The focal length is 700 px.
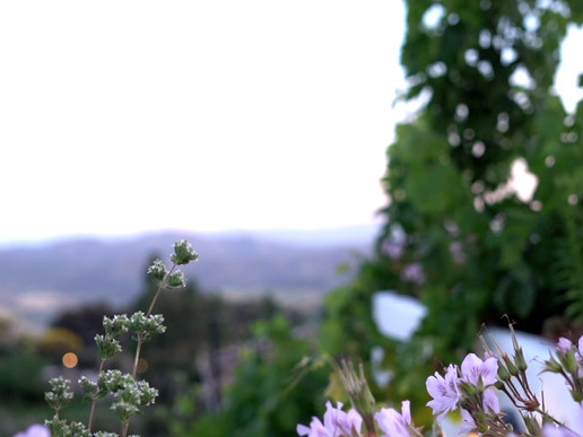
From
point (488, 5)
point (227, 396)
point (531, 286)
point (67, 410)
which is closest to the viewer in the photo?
point (531, 286)

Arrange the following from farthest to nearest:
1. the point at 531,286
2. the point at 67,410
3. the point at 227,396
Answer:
the point at 67,410, the point at 227,396, the point at 531,286

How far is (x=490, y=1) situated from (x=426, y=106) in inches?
15.6

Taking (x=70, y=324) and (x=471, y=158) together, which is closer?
(x=471, y=158)

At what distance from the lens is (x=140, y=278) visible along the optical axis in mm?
15438

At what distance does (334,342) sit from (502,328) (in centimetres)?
105

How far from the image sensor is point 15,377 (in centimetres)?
1249

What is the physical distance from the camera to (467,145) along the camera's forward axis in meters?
2.48

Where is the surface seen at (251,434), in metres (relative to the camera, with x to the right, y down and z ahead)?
(-0.14, 0.75, 2.43)

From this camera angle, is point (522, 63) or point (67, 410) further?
point (67, 410)

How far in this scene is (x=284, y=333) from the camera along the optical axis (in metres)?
2.79

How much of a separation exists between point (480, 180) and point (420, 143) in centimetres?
49

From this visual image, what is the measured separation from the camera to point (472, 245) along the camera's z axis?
2120mm

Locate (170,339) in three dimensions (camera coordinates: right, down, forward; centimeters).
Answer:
(-244, 243, 1397)

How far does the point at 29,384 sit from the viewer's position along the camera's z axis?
1265cm

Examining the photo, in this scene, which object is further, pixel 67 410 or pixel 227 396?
pixel 67 410

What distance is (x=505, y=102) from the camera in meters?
2.38

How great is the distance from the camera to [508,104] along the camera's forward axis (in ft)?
7.85

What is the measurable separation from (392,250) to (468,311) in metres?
1.25

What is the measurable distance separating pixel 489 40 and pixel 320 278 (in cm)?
1385

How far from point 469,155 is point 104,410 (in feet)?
32.6

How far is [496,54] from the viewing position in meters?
2.38

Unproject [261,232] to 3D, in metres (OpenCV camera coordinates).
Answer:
(-0.90, 0.41, 20.90)
